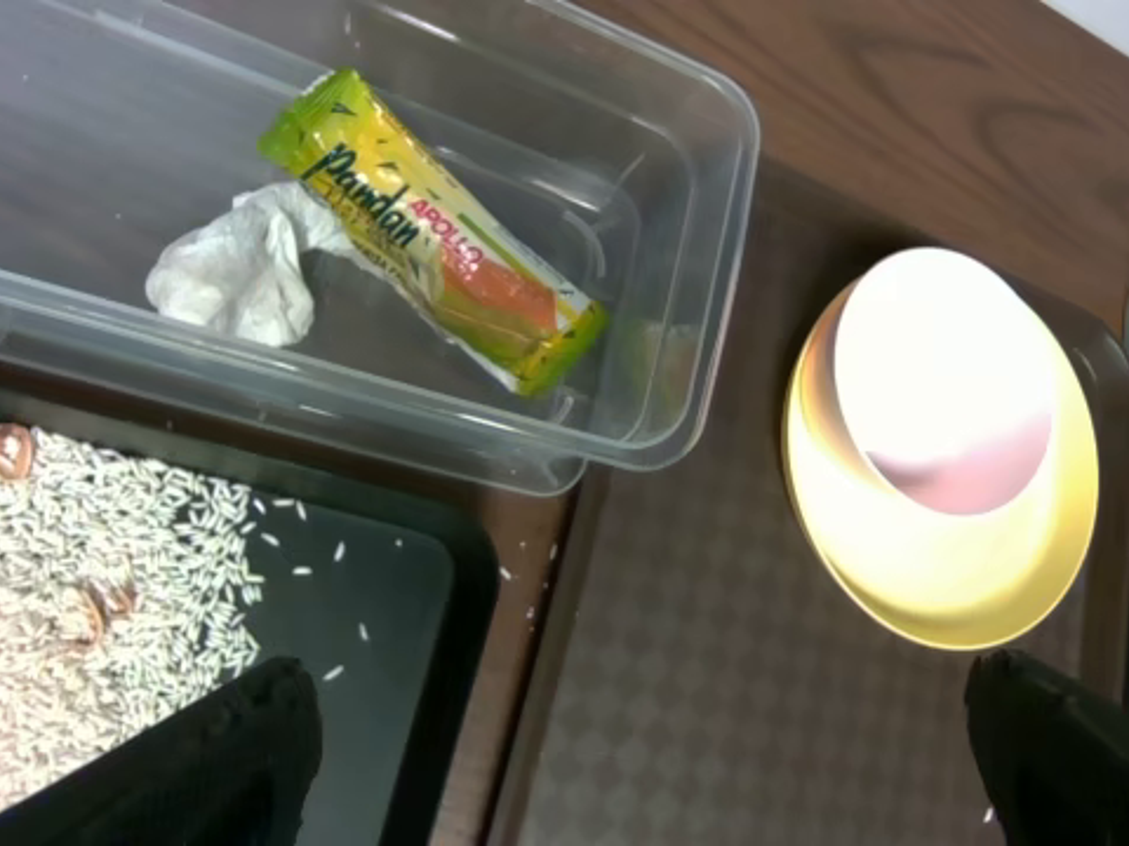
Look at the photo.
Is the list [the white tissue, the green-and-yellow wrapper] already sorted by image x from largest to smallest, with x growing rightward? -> no
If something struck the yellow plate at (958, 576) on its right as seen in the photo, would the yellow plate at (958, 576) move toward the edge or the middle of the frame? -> the middle
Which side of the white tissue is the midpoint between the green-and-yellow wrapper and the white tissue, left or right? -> right
